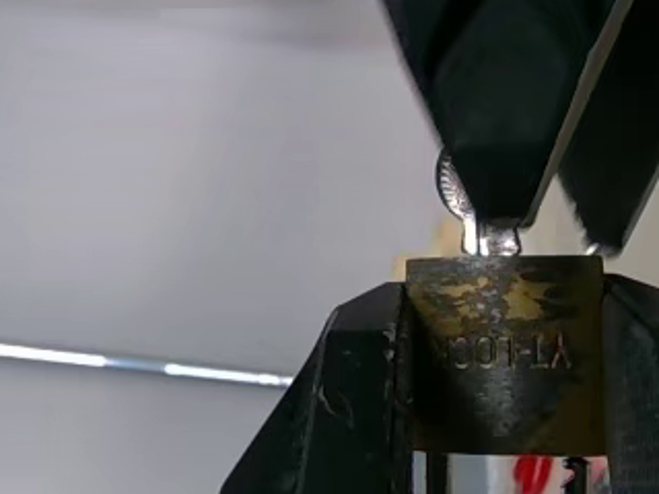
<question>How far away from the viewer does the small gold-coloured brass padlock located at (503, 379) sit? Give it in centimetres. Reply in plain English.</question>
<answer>As far as I can tell, the small gold-coloured brass padlock located at (503, 379) is 9.3 centimeters from the camera.</answer>
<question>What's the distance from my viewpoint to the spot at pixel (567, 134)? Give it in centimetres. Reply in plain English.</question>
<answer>The scene depth at the spot at pixel (567, 134) is 9.5 centimeters.</answer>
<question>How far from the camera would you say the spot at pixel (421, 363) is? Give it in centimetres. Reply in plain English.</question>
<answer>The spot at pixel (421, 363) appears at a camera distance of 9.6 centimeters.</answer>
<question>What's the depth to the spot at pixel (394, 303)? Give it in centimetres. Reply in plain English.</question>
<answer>The spot at pixel (394, 303) appears at a camera distance of 9.0 centimeters.</answer>
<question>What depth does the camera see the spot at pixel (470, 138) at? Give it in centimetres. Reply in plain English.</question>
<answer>From the lens, the spot at pixel (470, 138) is about 9.5 centimeters away.</answer>
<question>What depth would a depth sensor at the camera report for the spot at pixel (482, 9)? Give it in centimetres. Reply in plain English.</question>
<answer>The spot at pixel (482, 9) has a depth from the camera of 8.6 centimeters.</answer>
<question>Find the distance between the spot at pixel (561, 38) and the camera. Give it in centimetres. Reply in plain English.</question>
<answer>The depth of the spot at pixel (561, 38) is 8.5 centimeters.</answer>
